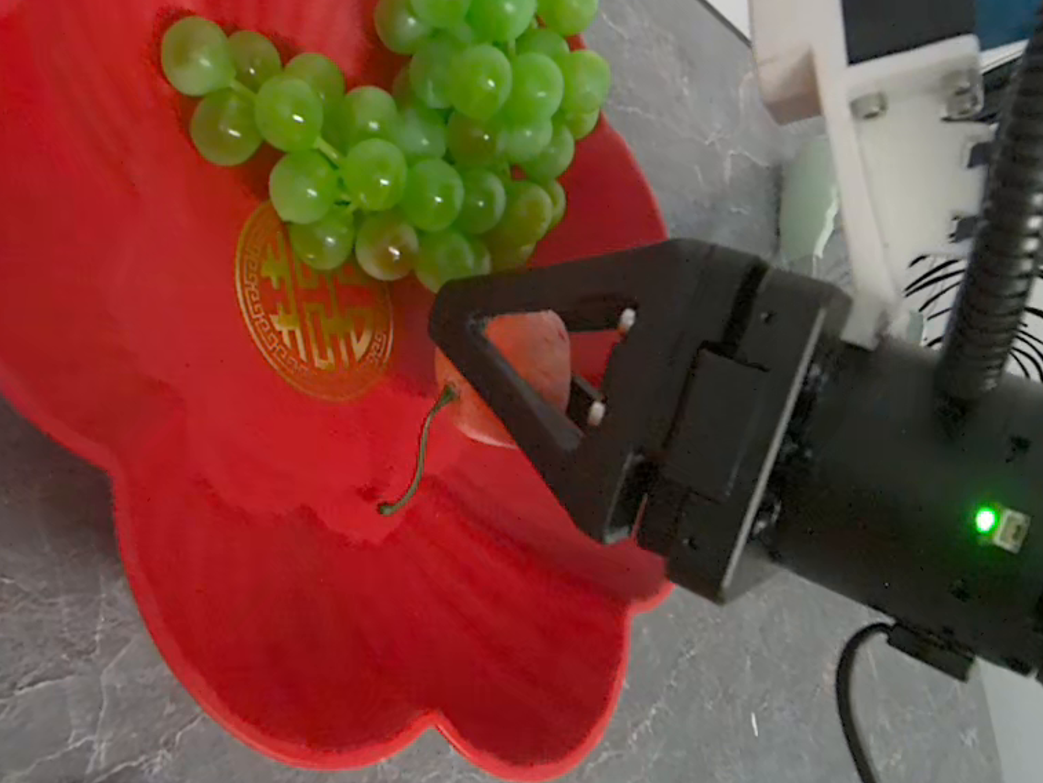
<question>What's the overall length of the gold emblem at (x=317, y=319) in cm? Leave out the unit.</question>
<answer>5.6</answer>
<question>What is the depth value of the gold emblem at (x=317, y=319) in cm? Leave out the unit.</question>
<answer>27.1</answer>
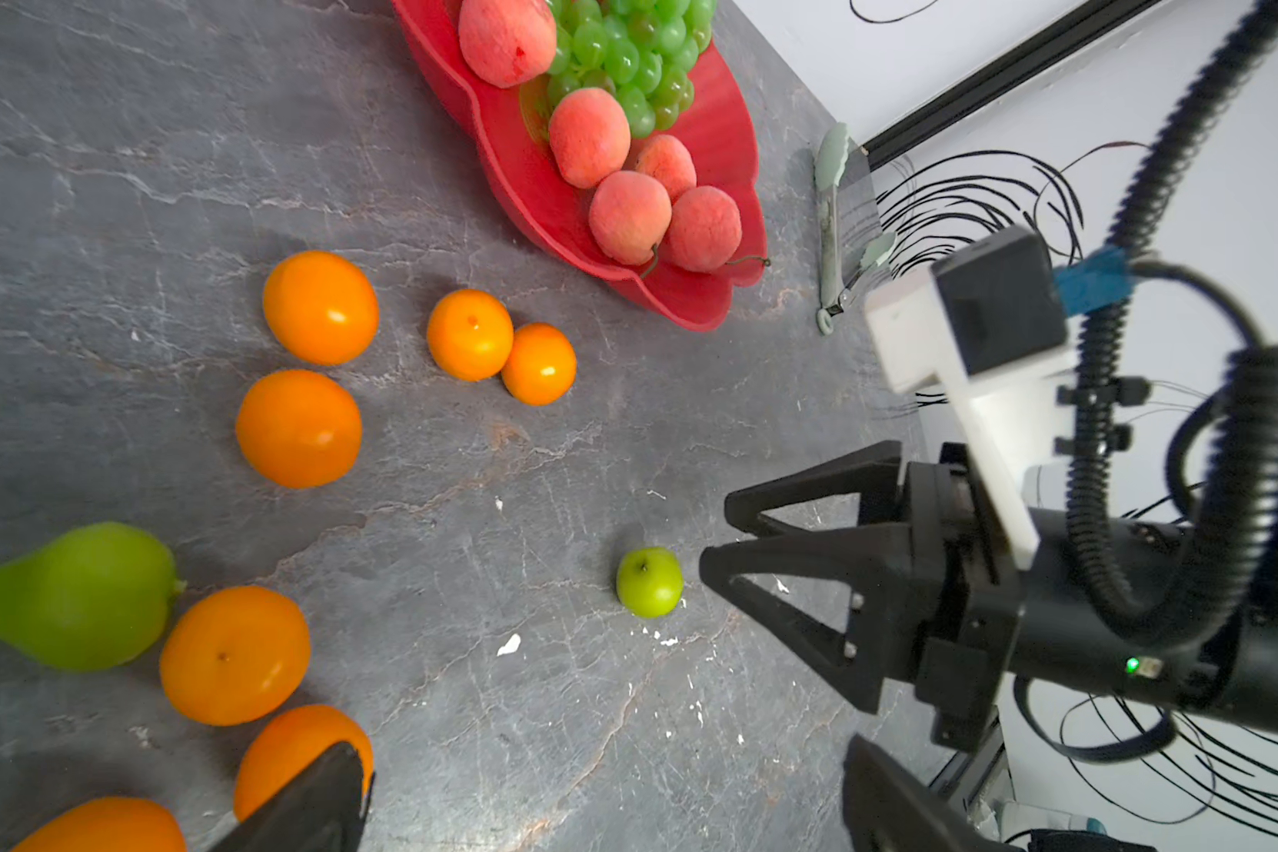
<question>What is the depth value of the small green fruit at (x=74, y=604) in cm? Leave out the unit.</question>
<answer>10.9</answer>
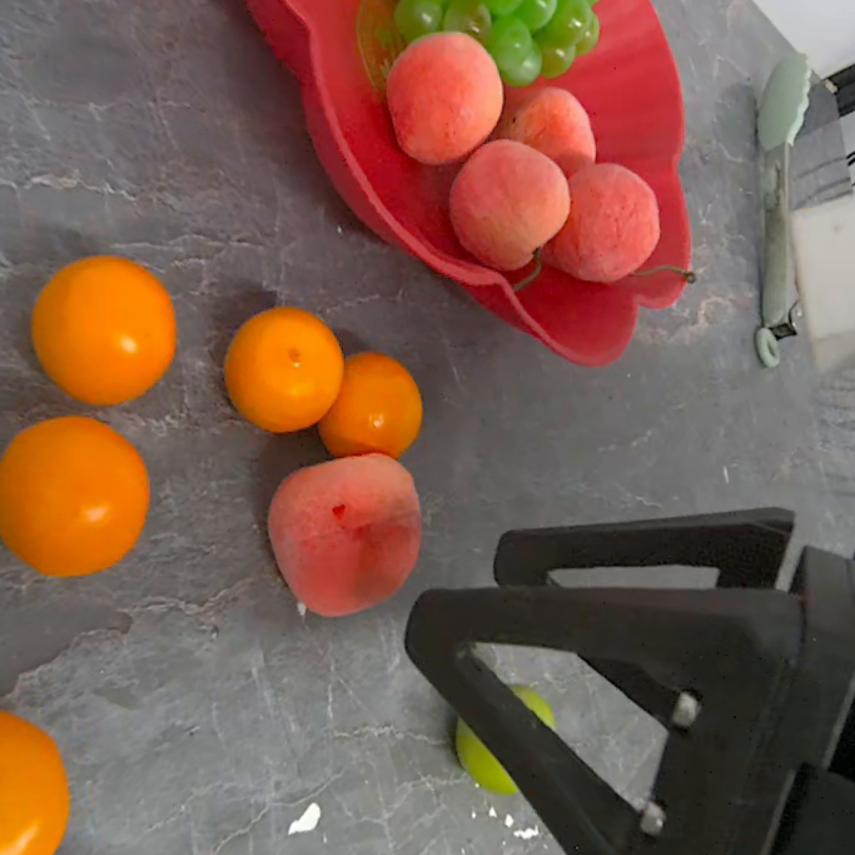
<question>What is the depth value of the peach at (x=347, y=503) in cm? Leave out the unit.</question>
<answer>22.0</answer>
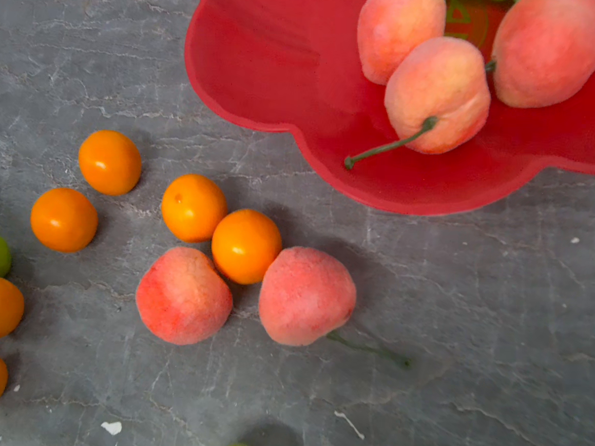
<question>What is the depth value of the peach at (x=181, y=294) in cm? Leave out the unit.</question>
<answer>14.3</answer>
